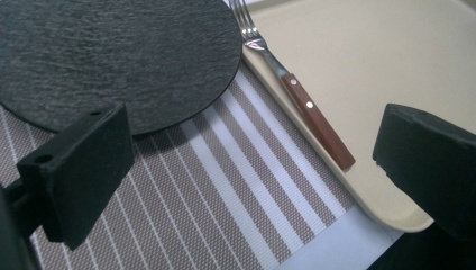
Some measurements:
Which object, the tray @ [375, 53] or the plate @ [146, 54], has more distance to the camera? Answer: The tray is the more distant one.
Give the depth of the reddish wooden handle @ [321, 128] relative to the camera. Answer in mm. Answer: Looks like 205 millimeters.
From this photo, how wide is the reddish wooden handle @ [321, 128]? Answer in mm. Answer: 15 millimeters or so.
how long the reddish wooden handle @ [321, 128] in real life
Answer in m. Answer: It's 0.10 meters long.
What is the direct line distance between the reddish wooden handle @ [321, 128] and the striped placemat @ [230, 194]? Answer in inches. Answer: Approximately 4 inches.
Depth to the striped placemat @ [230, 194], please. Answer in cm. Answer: 18 centimeters or so.
